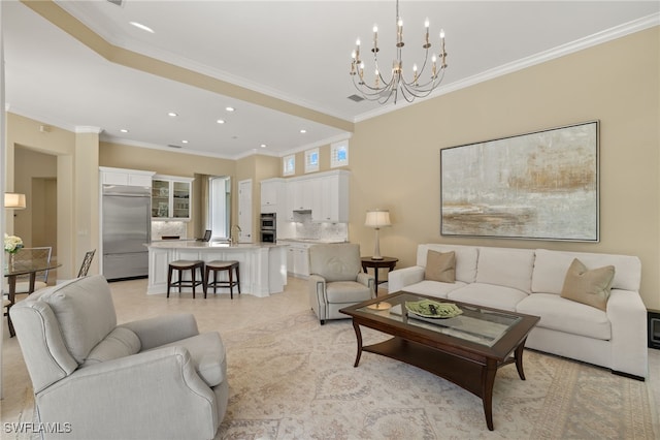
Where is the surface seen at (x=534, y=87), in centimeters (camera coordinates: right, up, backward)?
(264, 171, -397)

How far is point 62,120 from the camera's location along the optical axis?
18.2 feet

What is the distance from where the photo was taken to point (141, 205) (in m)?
6.80

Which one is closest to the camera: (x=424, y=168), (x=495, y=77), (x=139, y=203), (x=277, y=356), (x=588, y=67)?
(x=277, y=356)

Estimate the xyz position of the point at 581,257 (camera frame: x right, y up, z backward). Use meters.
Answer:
(2.76, -0.41, -3.38)

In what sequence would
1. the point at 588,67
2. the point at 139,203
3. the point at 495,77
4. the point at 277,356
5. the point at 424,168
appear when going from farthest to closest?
the point at 139,203 → the point at 424,168 → the point at 495,77 → the point at 588,67 → the point at 277,356

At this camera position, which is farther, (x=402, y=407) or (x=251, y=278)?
(x=251, y=278)

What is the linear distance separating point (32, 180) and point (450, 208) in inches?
402

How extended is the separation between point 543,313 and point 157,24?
4.88m

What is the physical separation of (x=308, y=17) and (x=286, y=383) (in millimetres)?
3445

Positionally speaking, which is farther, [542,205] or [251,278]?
[251,278]

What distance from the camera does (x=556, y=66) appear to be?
381 centimetres

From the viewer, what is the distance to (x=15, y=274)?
316 cm

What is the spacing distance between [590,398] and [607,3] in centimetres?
358

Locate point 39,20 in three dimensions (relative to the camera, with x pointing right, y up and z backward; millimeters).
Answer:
(-2576, 1771, -2730)

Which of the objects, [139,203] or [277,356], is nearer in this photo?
[277,356]

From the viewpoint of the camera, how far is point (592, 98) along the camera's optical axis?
3564mm

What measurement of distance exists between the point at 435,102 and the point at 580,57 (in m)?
1.82

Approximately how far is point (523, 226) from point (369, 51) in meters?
2.98

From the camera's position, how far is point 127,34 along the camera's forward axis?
11.2ft

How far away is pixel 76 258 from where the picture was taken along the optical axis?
6.03m

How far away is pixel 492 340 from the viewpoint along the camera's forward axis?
217 cm

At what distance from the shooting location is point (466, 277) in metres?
4.11
